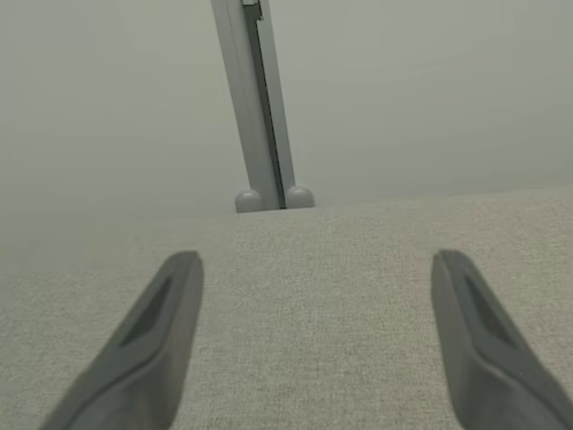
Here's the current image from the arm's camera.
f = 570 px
Figure out the depth difference between the spot at x=331, y=48 and the closer spot at x=302, y=240
=> 29.0 cm
how far is it the spot at x=572, y=296 to the spot at x=331, y=48
=> 48.0 cm
Not the pixel distance, the real one: how far is the spot at x=302, y=240 from the spot at x=345, y=150?
=> 37.7 cm
Which is further off, the spot at x=55, y=379 or the spot at x=345, y=150?
=> the spot at x=345, y=150
Tell me how far it is between the spot at x=93, y=12 and the spot at x=114, y=52.
=> 5.3 cm
How much farther from the viewer is the spot at x=114, y=52 than the spot at x=572, y=296?
=> 42.8 cm
